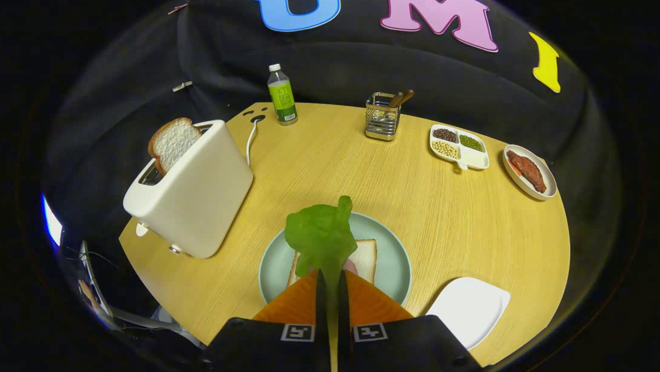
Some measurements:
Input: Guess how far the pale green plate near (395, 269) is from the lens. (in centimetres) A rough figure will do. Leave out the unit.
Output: 24
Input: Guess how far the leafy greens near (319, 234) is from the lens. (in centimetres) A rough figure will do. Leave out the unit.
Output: 16
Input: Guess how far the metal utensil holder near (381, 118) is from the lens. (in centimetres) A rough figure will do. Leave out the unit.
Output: 42
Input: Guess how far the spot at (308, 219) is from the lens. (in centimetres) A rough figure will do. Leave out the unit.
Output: 17
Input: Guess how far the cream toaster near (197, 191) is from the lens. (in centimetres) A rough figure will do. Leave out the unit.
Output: 24
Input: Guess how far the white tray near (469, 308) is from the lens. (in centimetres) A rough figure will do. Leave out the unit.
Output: 17
